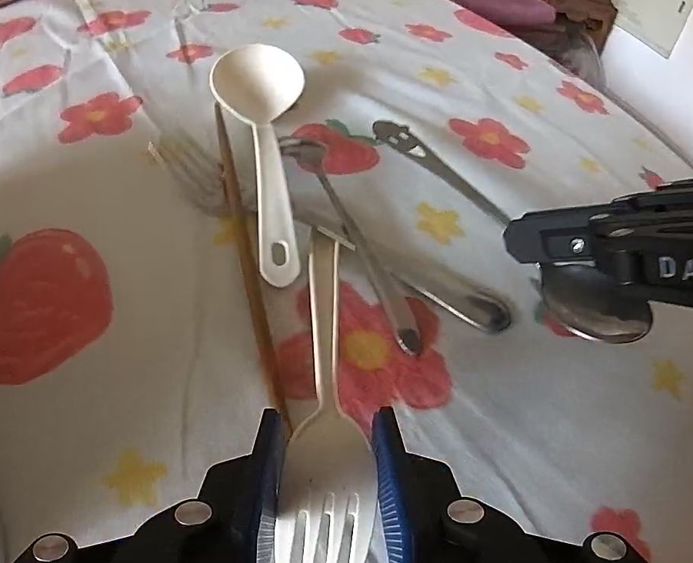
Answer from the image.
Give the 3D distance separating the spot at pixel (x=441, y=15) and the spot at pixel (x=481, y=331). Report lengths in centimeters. It's about 40.1 cm.
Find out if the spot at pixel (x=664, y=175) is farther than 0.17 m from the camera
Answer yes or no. yes
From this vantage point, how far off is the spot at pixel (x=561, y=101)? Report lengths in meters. About 0.353 m.
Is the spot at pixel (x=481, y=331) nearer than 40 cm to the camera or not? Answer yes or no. yes
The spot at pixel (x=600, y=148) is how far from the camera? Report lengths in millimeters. 312 mm.
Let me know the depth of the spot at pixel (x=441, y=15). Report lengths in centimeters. It's 44.3 cm away.
